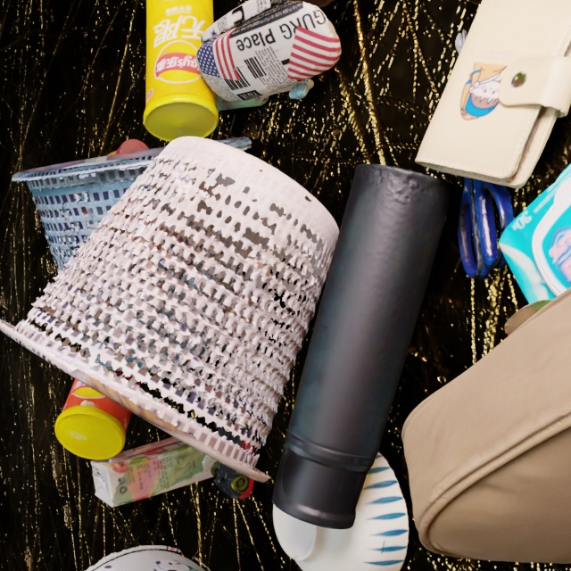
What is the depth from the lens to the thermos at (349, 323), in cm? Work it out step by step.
Opposite edges: (407, 169), (310, 523)
Actual size across the view ≈ 25.8 cm
Apparent size = √((407 - 310)² + (523 - 169)²) = 367 px
Focal length ≈ 820 px
Distance = focal length × actual size / apparent size = 820 × 25.8 / 367 = 57.6 cm
